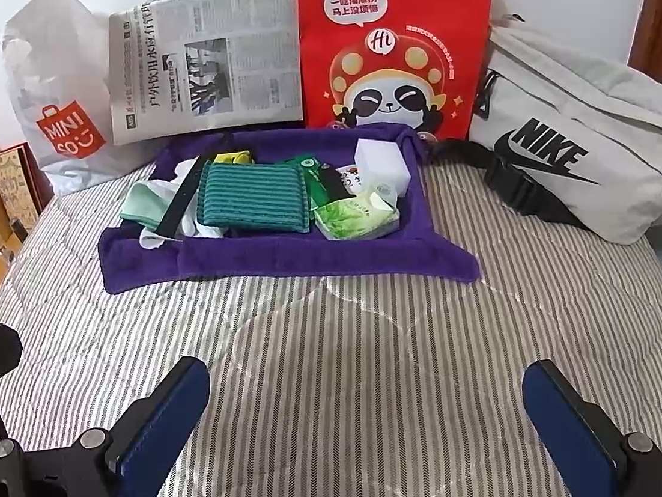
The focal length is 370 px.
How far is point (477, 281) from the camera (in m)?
0.35
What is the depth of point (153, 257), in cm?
32.9
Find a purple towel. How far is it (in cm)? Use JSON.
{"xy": [294, 267], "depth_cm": 34.2}
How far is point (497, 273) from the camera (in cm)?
35.7
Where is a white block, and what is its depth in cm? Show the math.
Pixel: (384, 164)
Endpoints: (357, 169), (410, 175)
Span in the image = sqrt((410 - 357)^2 + (175 - 169)^2) = 53 px
True span ≈ 6.2 cm
Depth = focal length * true span / span in the image = 370 * 6.2 / 53 = 43.3 cm
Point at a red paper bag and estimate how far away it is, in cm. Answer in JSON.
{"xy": [393, 38], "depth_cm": 39.0}
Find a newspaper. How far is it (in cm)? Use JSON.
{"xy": [206, 56], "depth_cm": 39.5}
